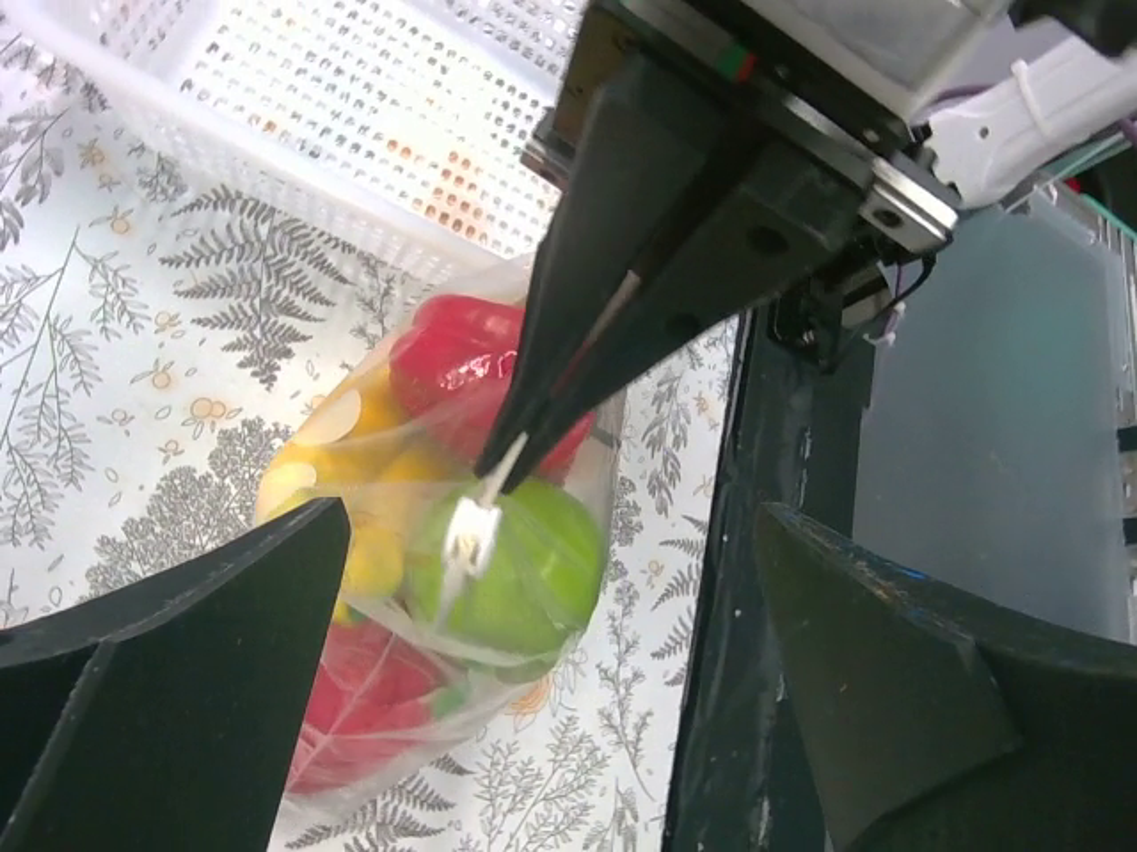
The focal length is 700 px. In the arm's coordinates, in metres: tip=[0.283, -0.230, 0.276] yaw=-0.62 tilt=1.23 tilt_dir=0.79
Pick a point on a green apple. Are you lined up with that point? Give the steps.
Green apple: pixel (535, 595)
Where the gripper would land if lowered straight down: (447, 559)
Error right in the image ≈ 0.030 m
Error up in the image ≈ -0.009 m
Image right, in the arm's axes = (cos(yaw), sin(yaw)) = (cos(-0.62), sin(-0.62)) = (0.814, -0.581)
Image up, in the arm's axes = (-sin(yaw), cos(yaw)) = (0.581, 0.814)
Move = error right · image right + error up · image up = 0.030 · (0.814, -0.581) + (-0.009) · (0.581, 0.814) = (0.019, -0.025) m
Goal = tip + move = (0.283, -0.230) + (0.019, -0.025) = (0.302, -0.255) m
Length of the move = √(0.019² + (-0.025)²) = 0.031 m
Lined up (within 0.02 m)? 0.031 ≥ 0.02, so no
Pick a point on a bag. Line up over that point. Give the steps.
Bag: pixel (409, 684)
Where the gripper would land if lowered straight down: (447, 559)
Error right in the image ≈ 0.002 m
Error up in the image ≈ -0.038 m
Image right, in the arm's axes = (cos(yaw), sin(yaw)) = (cos(-0.62), sin(-0.62)) = (0.814, -0.581)
Image up, in the arm's axes = (-sin(yaw), cos(yaw)) = (0.581, 0.814)
Move = error right · image right + error up · image up = 0.002 · (0.814, -0.581) + (-0.038) · (0.581, 0.814) = (-0.020, -0.032) m
Goal = tip + move = (0.283, -0.230) + (-0.020, -0.032) = (0.263, -0.262) m
Length of the move = √((-0.020)² + (-0.032)²) = 0.038 m
Lined up to begin with (within 0.02 m)? 0.038 ≥ 0.02, so no
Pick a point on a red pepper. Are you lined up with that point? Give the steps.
Red pepper: pixel (452, 364)
Where the gripper would land if lowered straight down: (447, 559)
Error right in the image ≈ 0.002 m
Error up in the image ≈ 0.070 m
Image right, in the arm's axes = (cos(yaw), sin(yaw)) = (cos(-0.62), sin(-0.62)) = (0.814, -0.581)
Image up, in the arm's axes = (-sin(yaw), cos(yaw)) = (0.581, 0.814)
Move = error right · image right + error up · image up = 0.002 · (0.814, -0.581) + 0.070 · (0.581, 0.814) = (0.042, 0.056) m
Goal = tip + move = (0.283, -0.230) + (0.042, 0.056) = (0.325, -0.174) m
Length of the move = √(0.042² + 0.056²) = 0.070 m
Lined up (within 0.02 m)? 0.070 ≥ 0.02, so no
